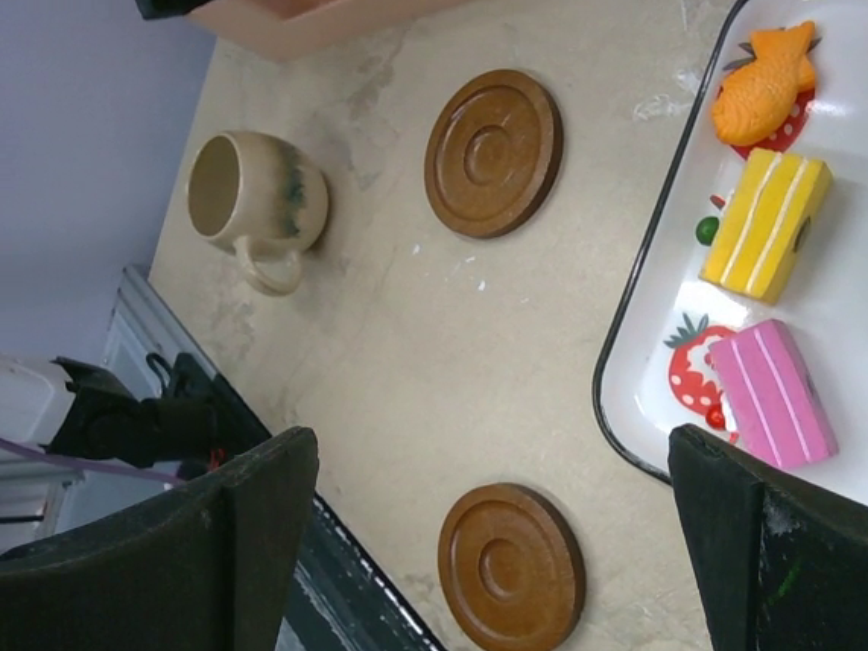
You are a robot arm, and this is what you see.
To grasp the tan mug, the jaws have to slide left.
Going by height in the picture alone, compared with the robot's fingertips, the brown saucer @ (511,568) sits lower.
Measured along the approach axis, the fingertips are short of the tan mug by 30.4 centimetres.
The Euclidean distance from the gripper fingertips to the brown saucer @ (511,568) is 25.3 centimetres.
